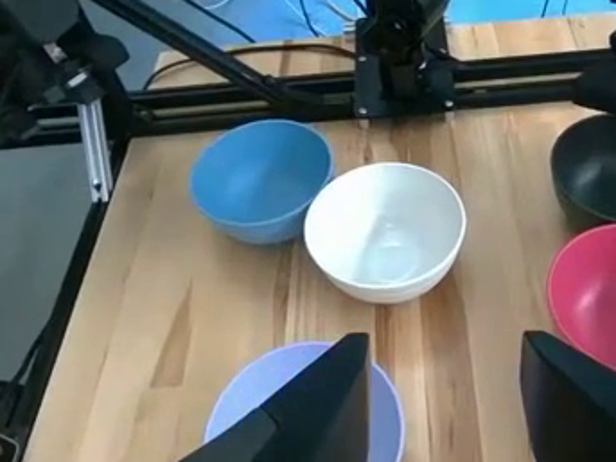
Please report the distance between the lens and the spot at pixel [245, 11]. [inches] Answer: approx. 92.8 in
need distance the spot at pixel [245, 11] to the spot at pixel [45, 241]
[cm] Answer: approx. 112.7 cm
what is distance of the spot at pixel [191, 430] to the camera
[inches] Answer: approx. 20.8 in
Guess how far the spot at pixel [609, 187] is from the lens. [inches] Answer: approx. 22.8 in
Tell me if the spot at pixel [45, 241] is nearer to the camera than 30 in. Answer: no
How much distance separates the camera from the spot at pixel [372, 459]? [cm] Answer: approx. 45.1 cm
